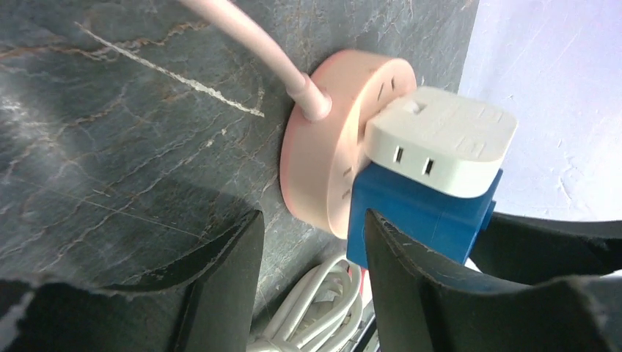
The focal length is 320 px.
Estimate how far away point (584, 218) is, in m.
0.44
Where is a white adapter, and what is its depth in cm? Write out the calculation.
Location: (439, 136)
Edges: (380, 112), (500, 163)
Span in pixels = sqrt((500 - 380)^2 + (163 - 112)^2) = 130 px
Physical span ≈ 5.8 cm
Distance = focal length * physical span / span in pixels = 320 * 5.8 / 130 = 14.3 cm
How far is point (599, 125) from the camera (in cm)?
37.7
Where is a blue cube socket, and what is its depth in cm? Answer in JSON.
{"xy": [441, 220], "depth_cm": 14.9}
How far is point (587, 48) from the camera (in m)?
0.35
